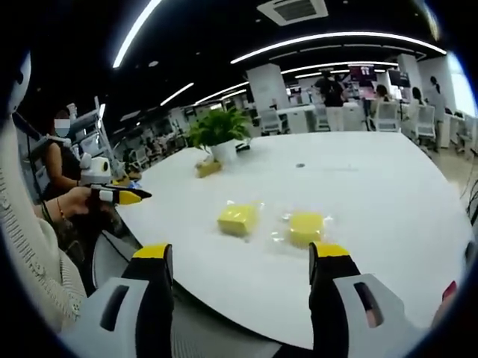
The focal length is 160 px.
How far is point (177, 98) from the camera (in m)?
4.875
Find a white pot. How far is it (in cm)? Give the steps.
Position in the image: (222, 152)
Opposite edges: (214, 157), (235, 149)
Size in the image = √((235 − 214)² + (157 − 149)²) = 22 px
Actual size ≈ 12.7 cm
Distance = focal length × actual size / size in the image = 160 × 12.7 / 22 = 92.4 cm
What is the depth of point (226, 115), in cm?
80.4
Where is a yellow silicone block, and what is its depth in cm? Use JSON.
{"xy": [237, 219], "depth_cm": 37.6}
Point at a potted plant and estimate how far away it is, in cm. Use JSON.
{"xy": [216, 130], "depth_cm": 75.1}
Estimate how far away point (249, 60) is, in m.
4.258
